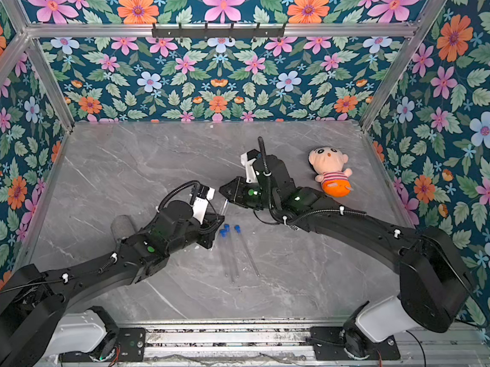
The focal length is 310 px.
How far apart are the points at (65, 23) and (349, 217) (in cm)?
93.3
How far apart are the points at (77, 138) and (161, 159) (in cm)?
34.5
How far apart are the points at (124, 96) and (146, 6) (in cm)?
36.9
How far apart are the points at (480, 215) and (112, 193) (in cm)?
102.5
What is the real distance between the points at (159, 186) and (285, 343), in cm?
57.4
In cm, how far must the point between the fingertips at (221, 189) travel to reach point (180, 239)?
20.9
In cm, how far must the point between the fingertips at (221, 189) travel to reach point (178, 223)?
24.2
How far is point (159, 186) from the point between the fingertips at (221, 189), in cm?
28.5
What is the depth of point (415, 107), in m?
0.995
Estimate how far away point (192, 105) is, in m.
1.201
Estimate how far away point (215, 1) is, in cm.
89.8
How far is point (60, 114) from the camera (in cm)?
119.9
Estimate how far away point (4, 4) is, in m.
0.873
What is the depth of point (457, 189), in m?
0.842
